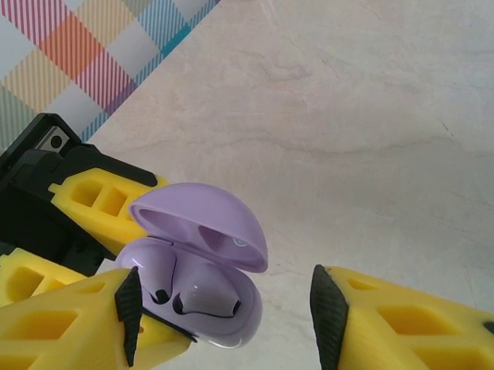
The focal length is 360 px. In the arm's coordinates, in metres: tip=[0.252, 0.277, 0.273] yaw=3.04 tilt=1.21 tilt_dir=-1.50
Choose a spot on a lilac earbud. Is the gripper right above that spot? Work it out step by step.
Lilac earbud: at (208, 293)
Spot straight below the gripper: (247, 303)
Offset right in the picture ≈ -0.009 m
Offset up in the picture ≈ 0.002 m
Picture right, in the arm's axes = (cos(yaw), sin(yaw)) = (cos(3.04), sin(3.04)) = (-0.995, 0.101)
Picture up, in the arm's axes = (-sin(yaw), cos(yaw)) = (-0.101, -0.995)
Move = offset right × picture right + offset up × picture up = -0.009 × (-0.995, 0.101) + 0.002 × (-0.101, -0.995) = (0.009, -0.003) m
New position = tip + move = (0.252, 0.277) + (0.009, -0.003) = (0.261, 0.274) m
Length of the move = √(0.009² + (-0.003)²) = 0.009 m
Lined up (within 0.02 m)? 0.009 < 0.02, so yes
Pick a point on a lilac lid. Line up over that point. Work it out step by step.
Lilac lid: at (200, 216)
Spot straight below the gripper: (247, 303)
Offset right in the picture ≈ -0.005 m
Offset up in the picture ≈ 0.019 m
Picture right, in the arm's axes = (cos(yaw), sin(yaw)) = (cos(3.04), sin(3.04)) = (-0.995, 0.101)
Picture up, in the arm's axes = (-sin(yaw), cos(yaw)) = (-0.101, -0.995)
Move = offset right × picture right + offset up × picture up = -0.005 × (-0.995, 0.101) + 0.019 × (-0.101, -0.995) = (0.003, -0.019) m
New position = tip + move = (0.252, 0.277) + (0.003, -0.019) = (0.255, 0.258) m
Length of the move = √(0.003² + (-0.019)²) = 0.019 m
Lined up already (within 0.02 m)? 0.019 < 0.02, so yes
